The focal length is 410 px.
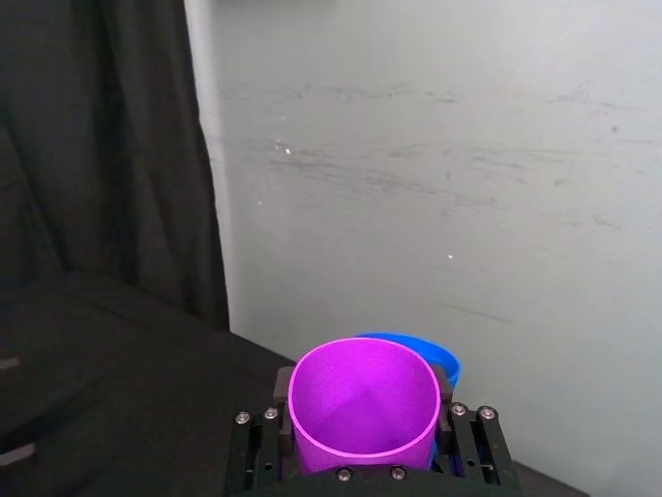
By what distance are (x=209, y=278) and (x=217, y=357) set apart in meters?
0.426

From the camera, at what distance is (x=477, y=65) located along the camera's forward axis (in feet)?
1.741

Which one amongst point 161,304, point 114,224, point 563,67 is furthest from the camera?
point 114,224

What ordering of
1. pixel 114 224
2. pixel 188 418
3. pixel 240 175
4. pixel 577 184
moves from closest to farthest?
pixel 188 418 < pixel 577 184 < pixel 114 224 < pixel 240 175

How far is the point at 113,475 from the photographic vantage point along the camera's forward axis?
35.8 centimetres

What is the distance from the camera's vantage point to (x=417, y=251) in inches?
26.79

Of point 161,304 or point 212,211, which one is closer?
point 161,304

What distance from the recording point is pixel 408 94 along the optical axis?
0.595 meters

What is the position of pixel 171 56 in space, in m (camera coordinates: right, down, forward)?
(-0.285, -0.345, 0.724)

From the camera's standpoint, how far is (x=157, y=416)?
1.374 feet

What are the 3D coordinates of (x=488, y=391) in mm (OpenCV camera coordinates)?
(275, 247, 702)

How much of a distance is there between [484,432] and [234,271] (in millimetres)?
888

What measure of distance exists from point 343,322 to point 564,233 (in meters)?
0.444

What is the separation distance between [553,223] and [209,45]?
0.672m

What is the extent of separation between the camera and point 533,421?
2.212 ft

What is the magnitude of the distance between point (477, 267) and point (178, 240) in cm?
59.0

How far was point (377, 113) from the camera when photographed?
0.633 m

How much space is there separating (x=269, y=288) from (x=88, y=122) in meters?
0.475

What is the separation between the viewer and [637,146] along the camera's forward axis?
1.536 ft

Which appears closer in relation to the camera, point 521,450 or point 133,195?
point 521,450

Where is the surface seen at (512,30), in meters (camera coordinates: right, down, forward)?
(0.224, -0.268, 0.495)

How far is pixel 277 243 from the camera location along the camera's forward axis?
86.2 cm
